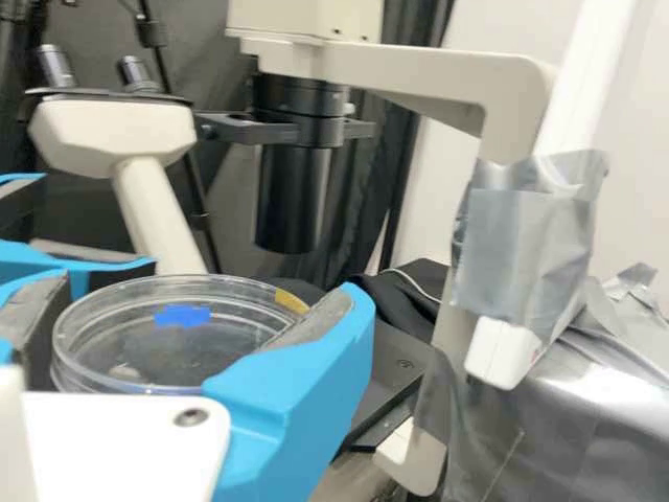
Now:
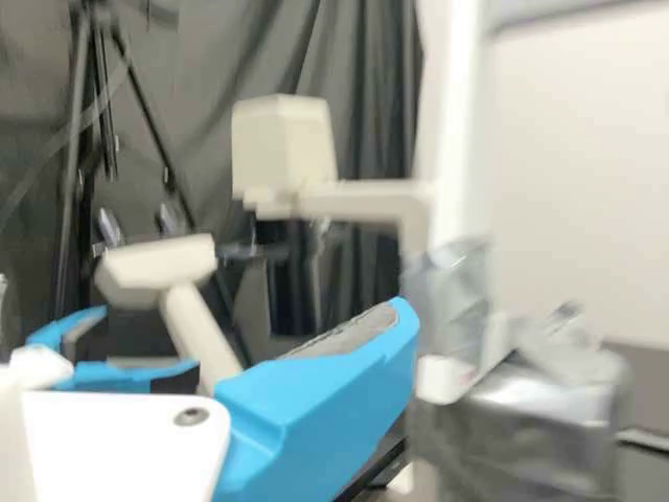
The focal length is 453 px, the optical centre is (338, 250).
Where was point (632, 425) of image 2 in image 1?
hidden
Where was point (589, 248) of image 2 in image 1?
[603, 200]
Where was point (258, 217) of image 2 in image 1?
[261, 73]
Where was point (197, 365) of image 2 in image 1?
[151, 260]
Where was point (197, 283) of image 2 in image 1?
[163, 162]
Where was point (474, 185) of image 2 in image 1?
[620, 72]
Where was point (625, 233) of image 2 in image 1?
[647, 192]
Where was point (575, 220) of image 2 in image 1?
hidden
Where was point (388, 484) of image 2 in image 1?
[377, 447]
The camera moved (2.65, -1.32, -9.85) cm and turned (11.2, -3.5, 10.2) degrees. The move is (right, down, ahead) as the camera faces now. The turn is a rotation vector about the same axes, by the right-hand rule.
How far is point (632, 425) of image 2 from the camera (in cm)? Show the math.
In image 1: hidden, so can't triangulate
Estimated depth ≈ 52.1 cm
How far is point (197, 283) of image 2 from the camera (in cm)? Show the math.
In image 1: (163, 162)
Lens distortion: small
Corrected for the turn = (163, 162) rotated by (-11.2, 3.5, -10.2) degrees = (191, 281)
Shift in x = 191 − 197 = -6 px, too small to triangulate
Estimated depth ≈ 55.8 cm
